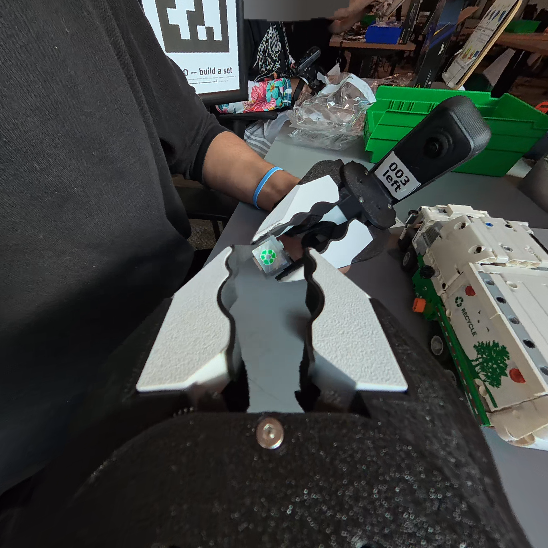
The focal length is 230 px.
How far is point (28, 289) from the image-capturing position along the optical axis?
157mm

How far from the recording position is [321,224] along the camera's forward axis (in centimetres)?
20.6

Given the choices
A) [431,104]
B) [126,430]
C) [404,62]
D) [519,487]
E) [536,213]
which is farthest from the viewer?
[404,62]

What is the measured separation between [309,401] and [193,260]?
231 millimetres

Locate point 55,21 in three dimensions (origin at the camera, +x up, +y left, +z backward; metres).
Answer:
(0.167, 0.144, -0.152)

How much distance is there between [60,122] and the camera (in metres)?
0.157

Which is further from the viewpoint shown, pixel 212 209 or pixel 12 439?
pixel 212 209

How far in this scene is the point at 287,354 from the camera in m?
0.224

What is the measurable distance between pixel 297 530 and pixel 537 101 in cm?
594.6

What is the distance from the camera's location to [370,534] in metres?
0.037

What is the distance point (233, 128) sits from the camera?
98.0 cm

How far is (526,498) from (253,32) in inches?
49.37

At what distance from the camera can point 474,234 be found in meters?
0.195

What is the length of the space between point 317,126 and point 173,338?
0.639 meters

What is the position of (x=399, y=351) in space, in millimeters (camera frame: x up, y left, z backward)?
(-24, -39, -72)

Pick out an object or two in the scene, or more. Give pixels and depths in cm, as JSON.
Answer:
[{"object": "white-and-green recycling truck", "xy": [480, 311], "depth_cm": 16.9}, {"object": "green bin", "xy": [396, 124], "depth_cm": 44.0}]

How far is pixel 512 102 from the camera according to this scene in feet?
1.618

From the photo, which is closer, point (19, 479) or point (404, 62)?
point (19, 479)
